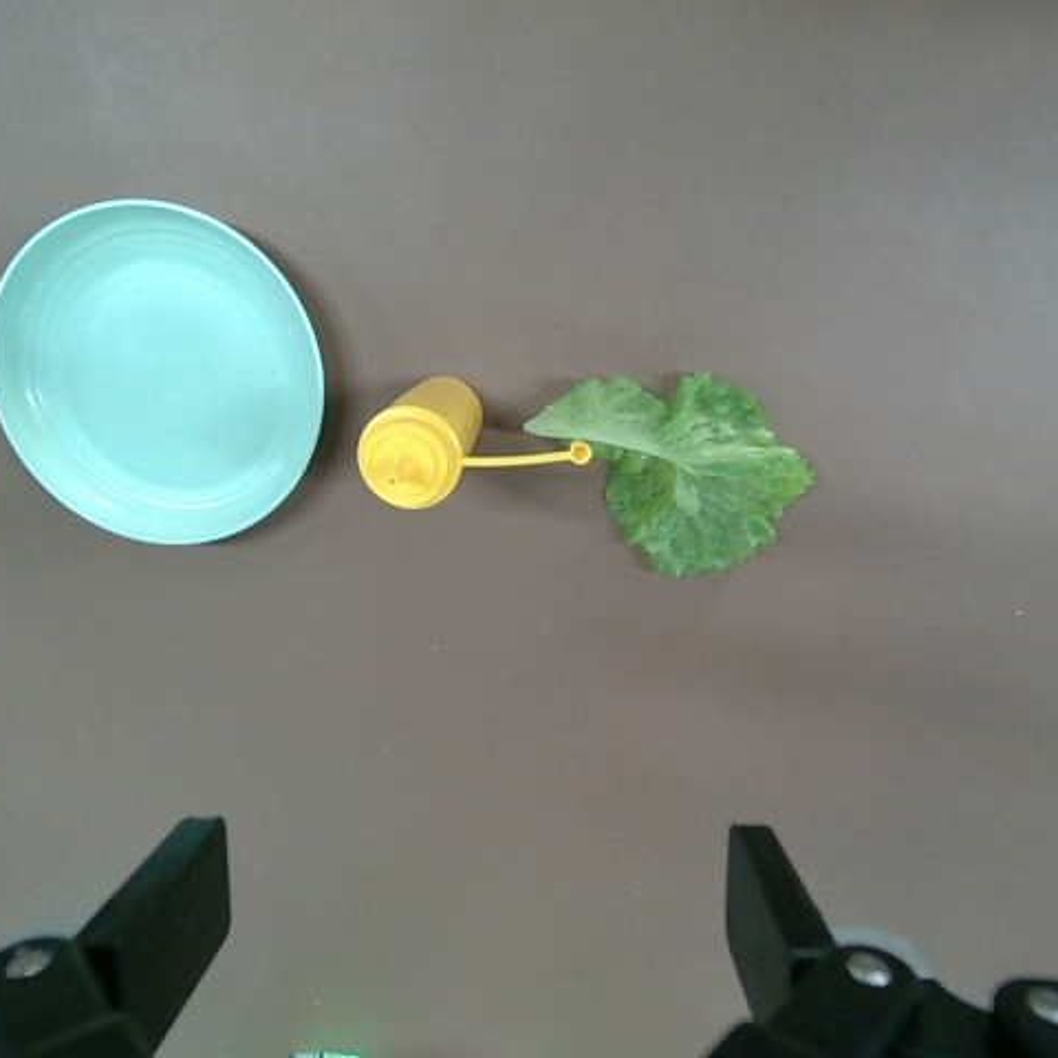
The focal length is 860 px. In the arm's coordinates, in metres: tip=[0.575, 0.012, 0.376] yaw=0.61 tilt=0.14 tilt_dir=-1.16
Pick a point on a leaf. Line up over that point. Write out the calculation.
Leaf: pixel (699, 486)
Spot straight below the gripper: (533, 475)
Error right in the image: about 0.100 m
Error up in the image: about -0.002 m
Image right, in the arm's axes = (cos(yaw), sin(yaw)) = (cos(0.61), sin(0.61)) = (0.820, 0.573)
Image up, in the arm's axes = (-sin(yaw), cos(yaw)) = (-0.573, 0.820)
Move = error right * image right + error up * image up = 0.100 * (0.820, 0.573) + (-0.002) * (-0.573, 0.820) = (0.083, 0.056) m
Goal = tip + move = (0.575, 0.012) + (0.083, 0.056) = (0.658, 0.068) m
Distance to move = sqrt(0.083^2 + 0.056^2) = 0.100 m
Lined up before the move (within 0.02 m)? 0.100 >= 0.02, so no
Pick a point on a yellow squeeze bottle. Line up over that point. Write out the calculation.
Yellow squeeze bottle: pixel (415, 446)
Spot straight below the gripper: (533, 475)
Error right in the image: about -0.048 m
Error up in the image: about 0.043 m
Image right, in the arm's axes = (cos(yaw), sin(yaw)) = (cos(0.61), sin(0.61)) = (0.820, 0.573)
Image up, in the arm's axes = (-sin(yaw), cos(yaw)) = (-0.573, 0.820)
Move = error right * image right + error up * image up = -0.048 * (0.820, 0.573) + 0.043 * (-0.573, 0.820) = (-0.064, 0.008) m
Goal = tip + move = (0.575, 0.012) + (-0.064, 0.008) = (0.511, 0.020) m
Distance to move = sqrt((-0.064)^2 + 0.008^2) = 0.064 m
Lined up before the move (within 0.02 m)? 0.064 >= 0.02, so no
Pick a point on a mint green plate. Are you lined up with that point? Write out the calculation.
Mint green plate: pixel (155, 375)
Spot straight below the gripper: (533, 475)
Error right in the image: about -0.228 m
Error up in the image: about 0.065 m
Image right, in the arm's axes = (cos(yaw), sin(yaw)) = (cos(0.61), sin(0.61)) = (0.820, 0.573)
Image up, in the arm's axes = (-sin(yaw), cos(yaw)) = (-0.573, 0.820)
Move = error right * image right + error up * image up = -0.228 * (0.820, 0.573) + 0.065 * (-0.573, 0.820) = (-0.224, -0.077) m
Goal = tip + move = (0.575, 0.012) + (-0.224, -0.077) = (0.351, -0.065) m
Distance to move = sqrt((-0.224)^2 + (-0.077)^2) = 0.237 m
Lined up (within 0.02 m)? 0.237 >= 0.02, so no
